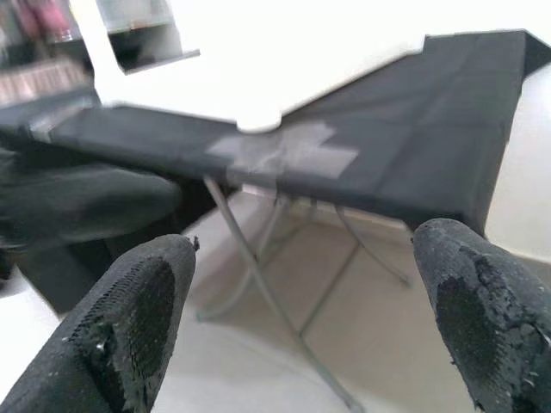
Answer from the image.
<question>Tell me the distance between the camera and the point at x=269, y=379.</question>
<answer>approx. 87 cm</answer>
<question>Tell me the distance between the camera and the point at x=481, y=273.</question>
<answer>approx. 7 cm</answer>
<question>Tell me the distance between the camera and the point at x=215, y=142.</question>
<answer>approx. 36 cm</answer>
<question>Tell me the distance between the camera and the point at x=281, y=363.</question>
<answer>approx. 90 cm</answer>
